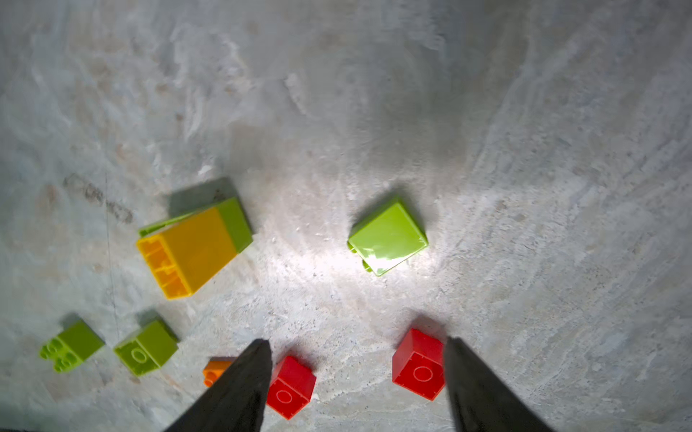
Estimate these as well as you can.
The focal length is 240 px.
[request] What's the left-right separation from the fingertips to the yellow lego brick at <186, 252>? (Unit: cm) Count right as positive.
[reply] -8.6
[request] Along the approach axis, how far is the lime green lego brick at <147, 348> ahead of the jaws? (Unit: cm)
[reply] 6.5
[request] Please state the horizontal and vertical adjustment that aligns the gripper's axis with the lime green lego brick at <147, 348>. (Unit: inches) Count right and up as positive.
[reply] (-6.5, -3.5)
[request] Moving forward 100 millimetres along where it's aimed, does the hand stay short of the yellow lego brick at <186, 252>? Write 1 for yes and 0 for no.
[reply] 0
